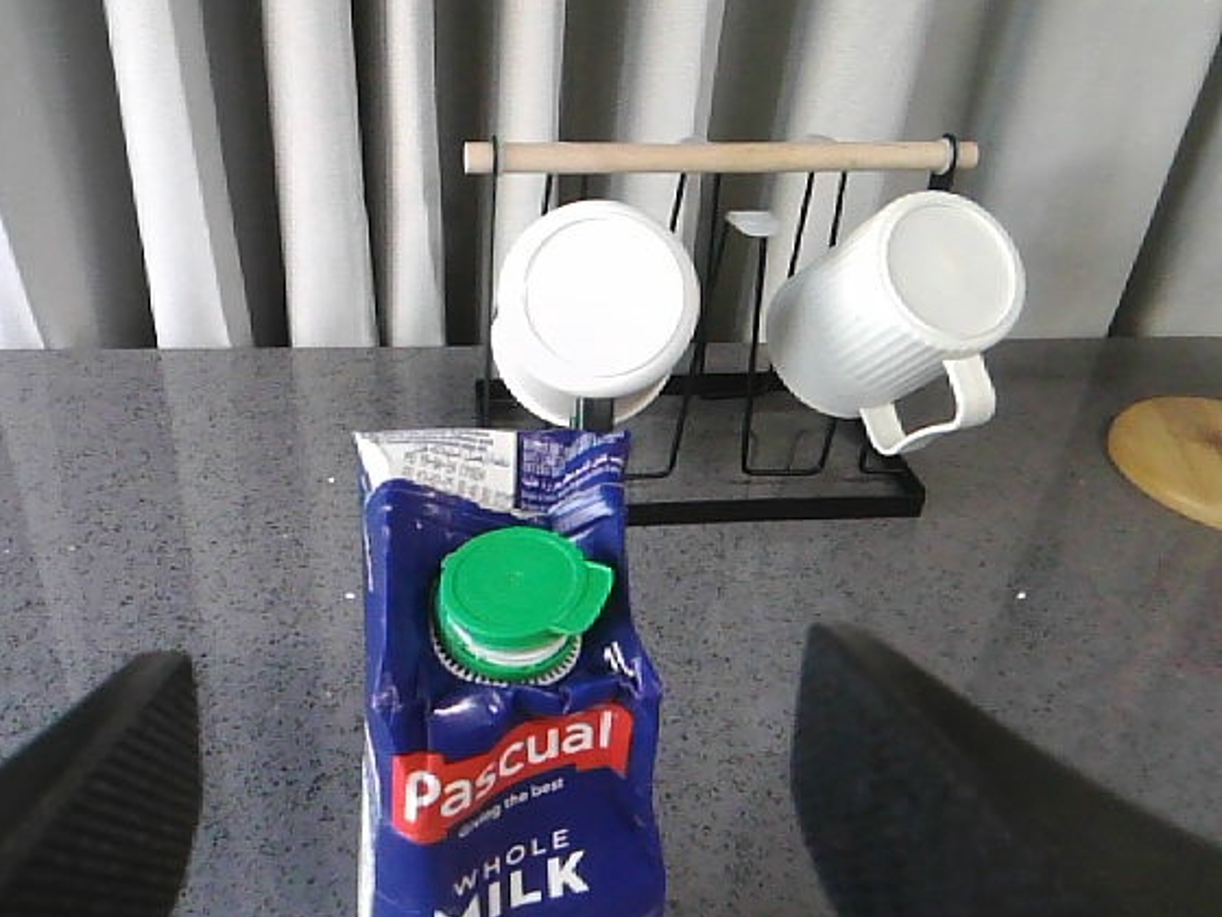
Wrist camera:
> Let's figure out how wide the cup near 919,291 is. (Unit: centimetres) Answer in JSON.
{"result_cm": 11.3}
